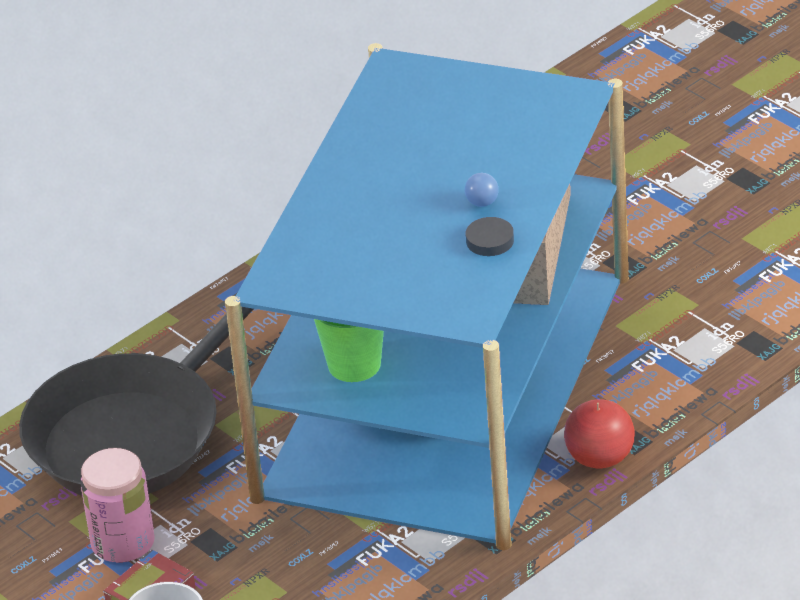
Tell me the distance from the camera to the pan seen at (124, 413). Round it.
About 4.5 meters.
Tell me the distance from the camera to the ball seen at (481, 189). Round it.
About 4.2 meters.
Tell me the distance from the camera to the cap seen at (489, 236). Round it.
About 4.2 meters.
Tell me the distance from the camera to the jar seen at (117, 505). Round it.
About 4.2 meters.
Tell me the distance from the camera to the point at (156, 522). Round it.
About 4.3 meters.
